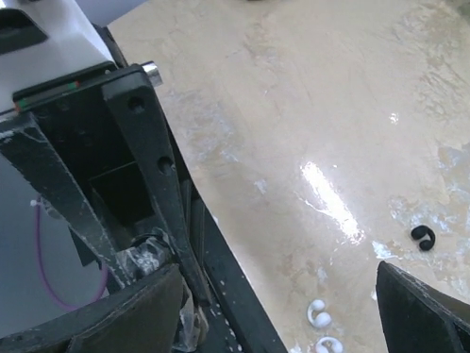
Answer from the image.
**Question:** What direction, left or right, puts the gripper in line with the black earbud?
**Answer:** Right

**Question:** Ignoring left-right and up-down, how far ahead of the fingers along the gripper's pointing direction is the black earbud?
**Answer:** 0.161 m

